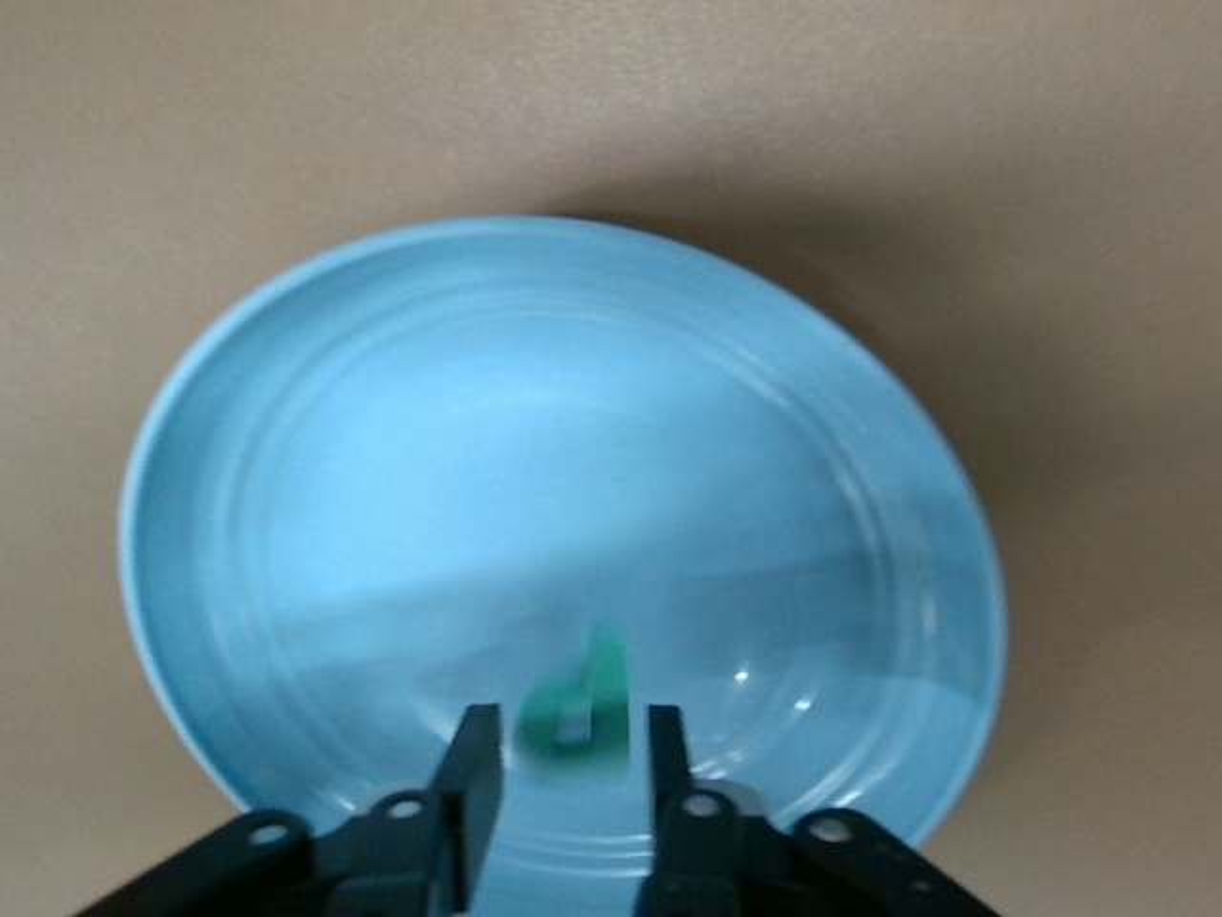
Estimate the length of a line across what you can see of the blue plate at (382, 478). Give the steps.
True span ≈ 18.7 cm
Edge pixels: (121, 567), (997, 567)
Span in pixels = 997 - 121 = 876 px
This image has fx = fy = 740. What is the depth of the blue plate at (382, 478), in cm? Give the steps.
Depth = focal length * true span / span in pixels = 740 * 18.7 / 876 = 15.8 cm
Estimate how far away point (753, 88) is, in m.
0.137
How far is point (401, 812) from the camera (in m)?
0.115
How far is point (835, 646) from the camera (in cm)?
17.2
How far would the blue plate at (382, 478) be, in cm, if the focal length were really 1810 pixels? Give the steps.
Depth = focal length * true span / span in pixels = 1810 * 18.7 / 876 = 38.6 cm
